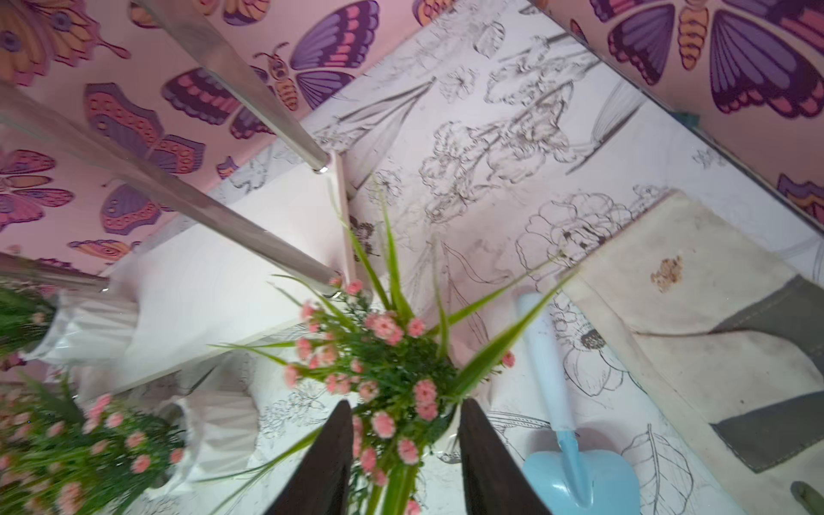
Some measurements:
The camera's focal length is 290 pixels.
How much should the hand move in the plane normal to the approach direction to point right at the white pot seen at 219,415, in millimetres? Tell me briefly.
Shift 210 millimetres to the left and 211 millimetres down.
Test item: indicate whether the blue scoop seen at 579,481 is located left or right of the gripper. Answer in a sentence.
For alignment with the blue scoop seen at 579,481, the direction of travel is right.
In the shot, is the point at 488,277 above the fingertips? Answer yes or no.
Yes.
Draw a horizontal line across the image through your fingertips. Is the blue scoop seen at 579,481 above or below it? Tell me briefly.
The blue scoop seen at 579,481 appears below the fingertips in the image.
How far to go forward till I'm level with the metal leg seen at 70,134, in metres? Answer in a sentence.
The metal leg seen at 70,134 lies ahead of the gripper tips, along the gripper axis, by 0.073 metres.
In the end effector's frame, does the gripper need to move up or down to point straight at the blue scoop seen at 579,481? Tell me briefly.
It's down in the gripper's frame.
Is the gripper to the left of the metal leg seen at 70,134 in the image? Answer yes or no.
no
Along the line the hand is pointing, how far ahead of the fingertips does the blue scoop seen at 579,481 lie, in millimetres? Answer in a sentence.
The forward offset of the blue scoop seen at 579,481 from the gripper's fingertips along the approach axis is 53 millimetres.
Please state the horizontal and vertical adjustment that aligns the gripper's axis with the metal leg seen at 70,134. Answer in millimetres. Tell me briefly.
Move 150 millimetres to the left and 74 millimetres up.
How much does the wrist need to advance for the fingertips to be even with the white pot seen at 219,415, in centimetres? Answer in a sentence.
Projected onto the approach axis, the distance from the fingertips to the white pot seen at 219,415 comes to 15.1 centimetres.
